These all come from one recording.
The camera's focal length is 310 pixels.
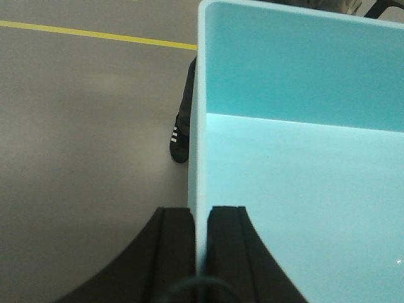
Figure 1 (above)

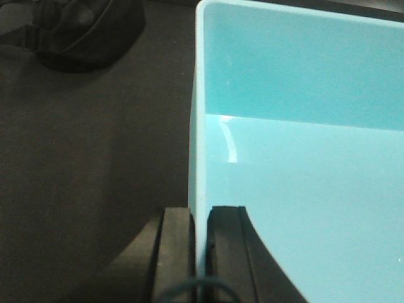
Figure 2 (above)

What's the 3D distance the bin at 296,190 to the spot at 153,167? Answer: ~31.5 centimetres
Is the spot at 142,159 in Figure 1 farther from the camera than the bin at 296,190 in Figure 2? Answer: yes
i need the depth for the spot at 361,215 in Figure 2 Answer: ~23.9 centimetres
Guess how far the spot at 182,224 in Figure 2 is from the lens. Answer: ~10.1 centimetres
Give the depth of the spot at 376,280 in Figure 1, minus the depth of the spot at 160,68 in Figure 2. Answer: -47.7 centimetres
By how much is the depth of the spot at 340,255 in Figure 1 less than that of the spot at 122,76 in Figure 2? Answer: 43.2 centimetres
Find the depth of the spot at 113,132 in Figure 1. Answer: ~142.0 centimetres
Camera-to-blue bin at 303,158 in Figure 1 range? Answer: ~25.3 centimetres
